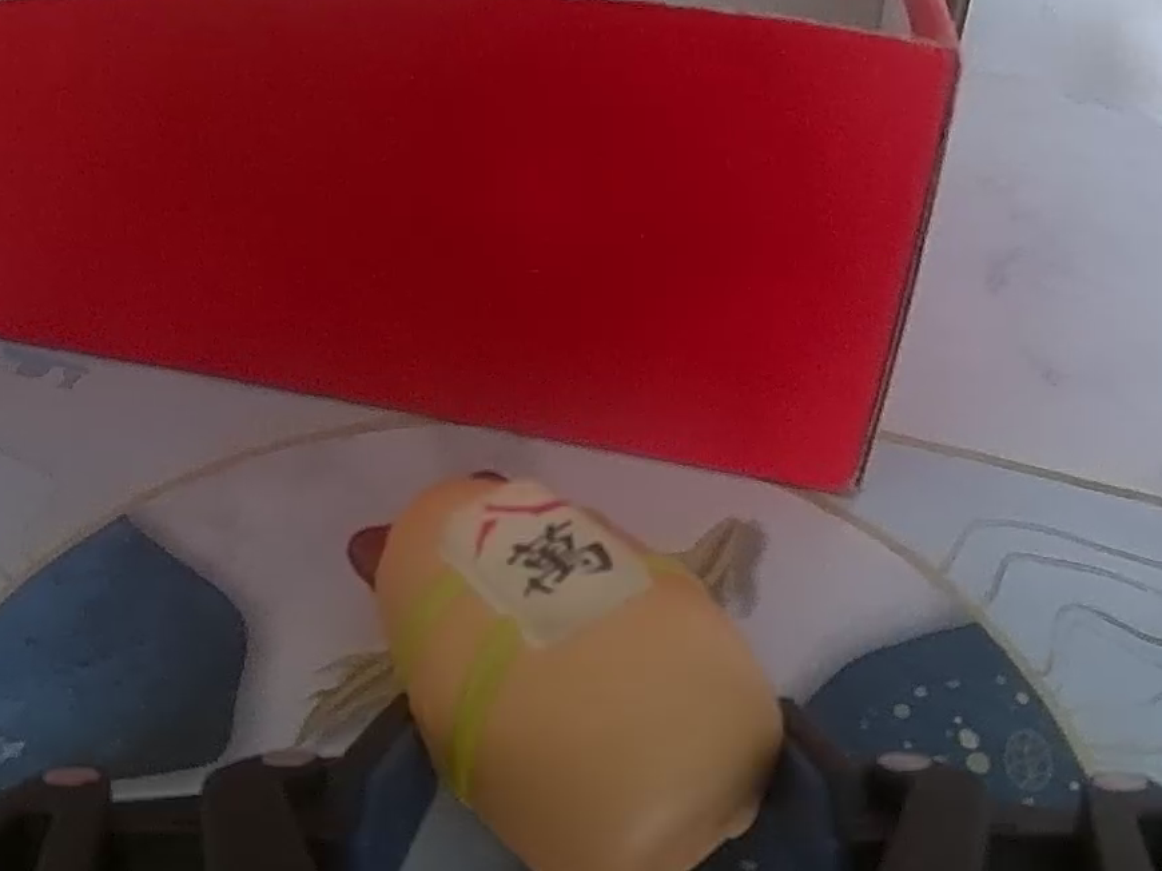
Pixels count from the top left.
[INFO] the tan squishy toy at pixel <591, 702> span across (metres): 0.041
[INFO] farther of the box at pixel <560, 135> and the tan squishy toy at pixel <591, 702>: box
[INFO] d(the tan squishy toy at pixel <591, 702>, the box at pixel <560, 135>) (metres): 0.107
